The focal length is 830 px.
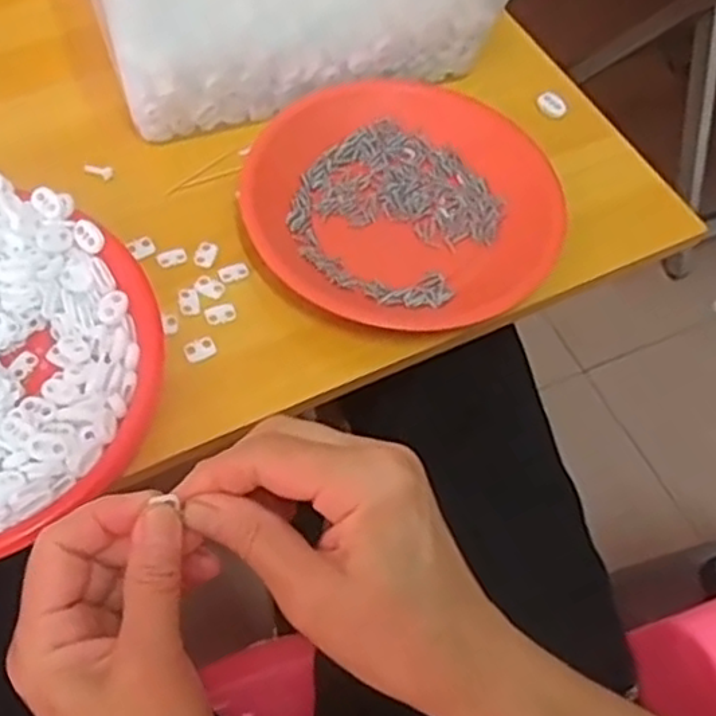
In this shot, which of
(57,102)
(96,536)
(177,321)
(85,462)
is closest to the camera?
(96,536)

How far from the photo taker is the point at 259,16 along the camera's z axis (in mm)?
559

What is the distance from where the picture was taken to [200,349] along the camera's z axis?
47.7 cm

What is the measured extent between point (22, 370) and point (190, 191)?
0.17 m

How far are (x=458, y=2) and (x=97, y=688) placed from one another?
0.49m

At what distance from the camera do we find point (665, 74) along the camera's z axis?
1140mm

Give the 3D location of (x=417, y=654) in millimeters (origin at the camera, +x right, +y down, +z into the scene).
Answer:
(18, 99, 277)

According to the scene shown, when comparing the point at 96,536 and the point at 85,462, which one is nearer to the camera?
the point at 96,536

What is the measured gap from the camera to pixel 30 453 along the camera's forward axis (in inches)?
16.03

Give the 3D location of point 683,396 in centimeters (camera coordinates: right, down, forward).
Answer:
(39.8, 5.3, 111.5)

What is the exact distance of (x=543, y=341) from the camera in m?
1.10

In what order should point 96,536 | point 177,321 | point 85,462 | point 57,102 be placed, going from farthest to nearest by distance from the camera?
1. point 57,102
2. point 177,321
3. point 85,462
4. point 96,536

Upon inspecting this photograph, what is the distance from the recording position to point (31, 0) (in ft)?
1.93

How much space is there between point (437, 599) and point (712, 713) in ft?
0.77

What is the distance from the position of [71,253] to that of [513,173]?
287mm

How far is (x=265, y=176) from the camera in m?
0.52

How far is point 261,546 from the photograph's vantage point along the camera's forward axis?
0.29 m

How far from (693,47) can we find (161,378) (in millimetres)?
867

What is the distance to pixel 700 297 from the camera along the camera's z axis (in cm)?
117.3

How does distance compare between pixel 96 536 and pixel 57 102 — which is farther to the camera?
pixel 57 102

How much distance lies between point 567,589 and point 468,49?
1.209 feet

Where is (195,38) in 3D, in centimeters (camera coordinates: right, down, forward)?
(-10.9, -20.5, 53.8)
